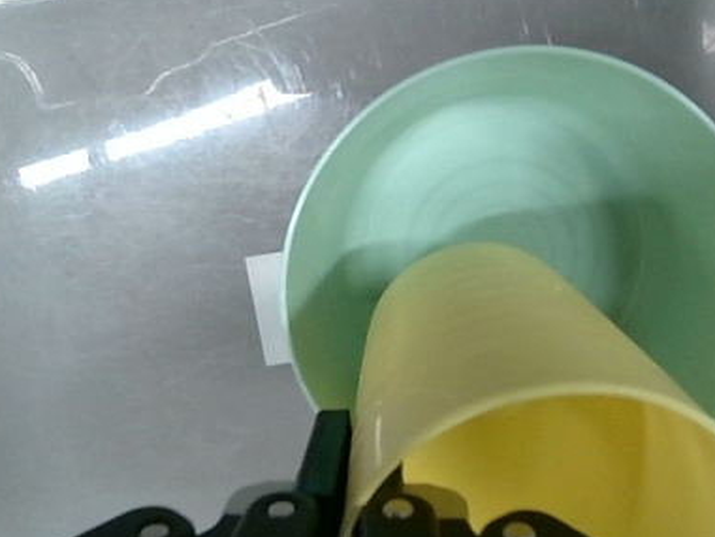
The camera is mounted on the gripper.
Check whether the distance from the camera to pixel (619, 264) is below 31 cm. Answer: yes
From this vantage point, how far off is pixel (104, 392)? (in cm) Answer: approx. 23.6 cm
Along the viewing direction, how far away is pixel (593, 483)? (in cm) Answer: approx. 17.6 cm
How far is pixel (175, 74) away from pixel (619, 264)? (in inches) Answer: approx. 5.6 in
